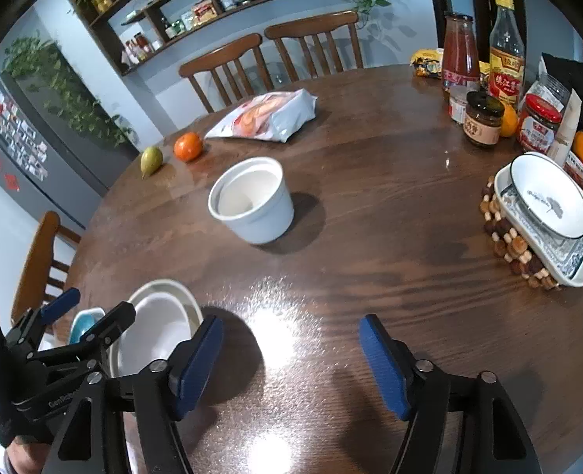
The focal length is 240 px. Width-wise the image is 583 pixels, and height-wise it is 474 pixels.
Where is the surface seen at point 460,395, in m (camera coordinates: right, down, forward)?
(0.062, 0.056, 0.057)

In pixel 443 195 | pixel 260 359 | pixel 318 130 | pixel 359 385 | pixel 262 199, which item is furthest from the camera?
pixel 318 130

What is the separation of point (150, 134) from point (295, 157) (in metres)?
1.34

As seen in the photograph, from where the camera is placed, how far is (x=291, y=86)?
517 mm

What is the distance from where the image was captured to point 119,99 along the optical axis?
37.72 inches

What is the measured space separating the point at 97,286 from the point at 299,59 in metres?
1.24

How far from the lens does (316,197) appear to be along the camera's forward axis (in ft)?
0.93

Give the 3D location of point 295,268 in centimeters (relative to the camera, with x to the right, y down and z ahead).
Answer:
(0.4, 3.1, 24.0)

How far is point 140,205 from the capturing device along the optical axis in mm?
433

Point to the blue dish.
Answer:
(82, 324)

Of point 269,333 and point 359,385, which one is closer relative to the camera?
point 359,385

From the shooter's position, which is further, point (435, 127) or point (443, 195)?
point (435, 127)

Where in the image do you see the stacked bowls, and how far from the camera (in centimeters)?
[158, 331], 22.3 centimeters

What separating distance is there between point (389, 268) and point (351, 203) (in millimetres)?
89

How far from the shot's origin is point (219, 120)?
1.710 feet

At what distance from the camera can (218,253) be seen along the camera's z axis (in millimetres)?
284

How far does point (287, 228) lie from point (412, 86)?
41.5 cm

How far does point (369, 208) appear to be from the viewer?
25.2cm

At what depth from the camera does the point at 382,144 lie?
0.995ft
